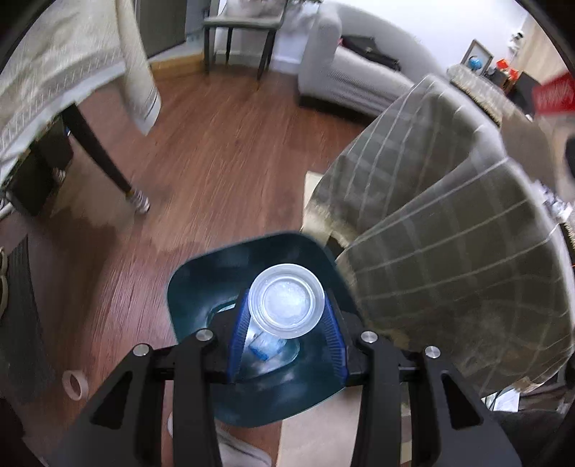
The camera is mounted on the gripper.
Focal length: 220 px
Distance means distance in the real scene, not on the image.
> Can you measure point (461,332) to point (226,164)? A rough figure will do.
Approx. 30 inches.
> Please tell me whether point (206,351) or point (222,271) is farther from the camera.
Point (222,271).
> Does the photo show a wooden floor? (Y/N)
Y.
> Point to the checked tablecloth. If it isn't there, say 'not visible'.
(449,269)
